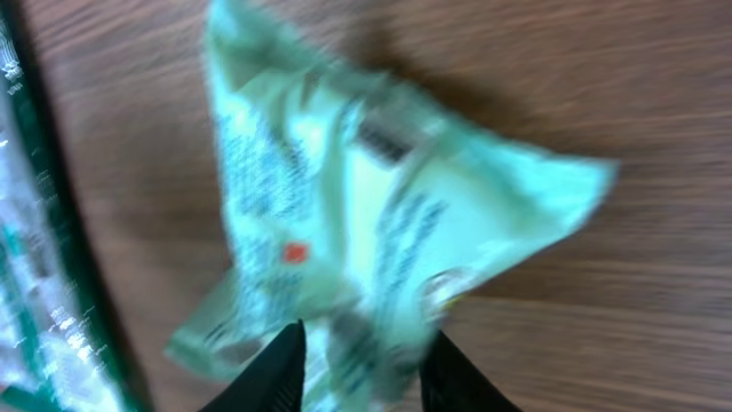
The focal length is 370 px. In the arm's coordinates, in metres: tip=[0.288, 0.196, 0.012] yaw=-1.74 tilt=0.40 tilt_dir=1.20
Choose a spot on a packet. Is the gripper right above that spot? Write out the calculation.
Packet: at (387, 205)
Spot straight below the gripper: (392, 292)
Offset right in the picture ≈ 0.008 m
Offset up in the picture ≈ 0.041 m
Picture right, in the arm's axes = (cos(yaw), sin(yaw)) = (cos(-1.74), sin(-1.74)) = (-0.168, -0.986)
Picture up, in the arm's axes = (-sin(yaw), cos(yaw)) = (0.986, -0.168)
Move = offset right × picture right + offset up × picture up = 0.008 × (-0.168, -0.986) + 0.041 × (0.986, -0.168) = (0.039, -0.015) m
Target = tip + move = (0.288, 0.196) + (0.039, -0.015) = (0.327, 0.181) m
Length of the move = √(0.039² + (-0.015)²) = 0.042 m
Lined up (within 0.02 m)? 0.042 ≥ 0.02, so no
